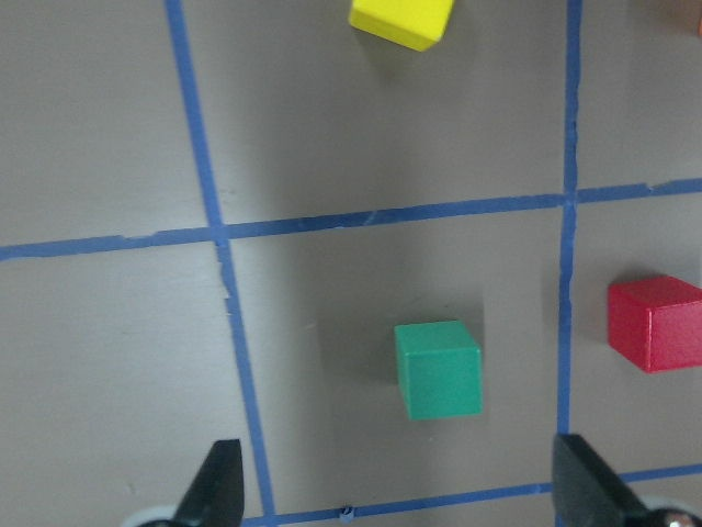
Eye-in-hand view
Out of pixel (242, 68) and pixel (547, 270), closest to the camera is pixel (242, 68).
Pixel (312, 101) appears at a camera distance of 12.7 inches.
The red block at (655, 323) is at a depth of 13.0 inches.
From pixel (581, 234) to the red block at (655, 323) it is 3.0 inches.
